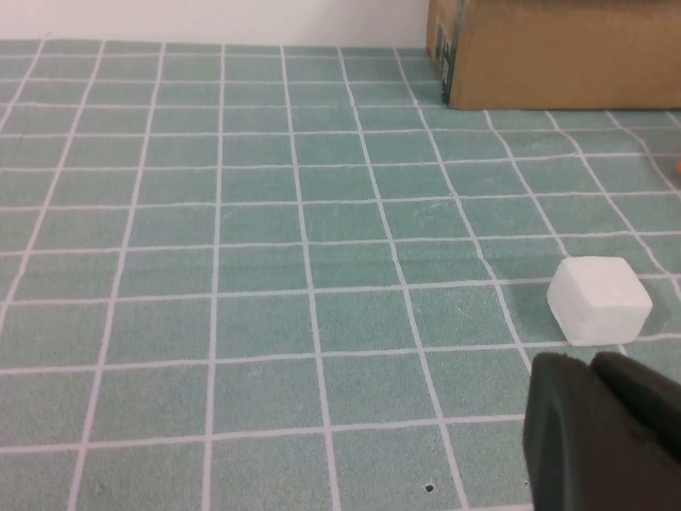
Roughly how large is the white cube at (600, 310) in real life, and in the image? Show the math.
Physical size ~ 4.2 cm
Edge pixels: (600, 257), (600, 344)
Size in the image = 344 - 257 = 87 px
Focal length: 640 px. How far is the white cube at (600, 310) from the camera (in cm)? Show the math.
Distance = focal length * physical size / size in the image = 640 * 4.2 / 87 = 30.9 cm
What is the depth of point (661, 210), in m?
0.385
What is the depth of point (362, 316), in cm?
31.4
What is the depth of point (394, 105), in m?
0.471
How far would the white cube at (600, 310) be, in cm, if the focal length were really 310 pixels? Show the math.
Distance = focal length * physical size / size in the image = 310 * 4.2 / 87 = 15.0 cm
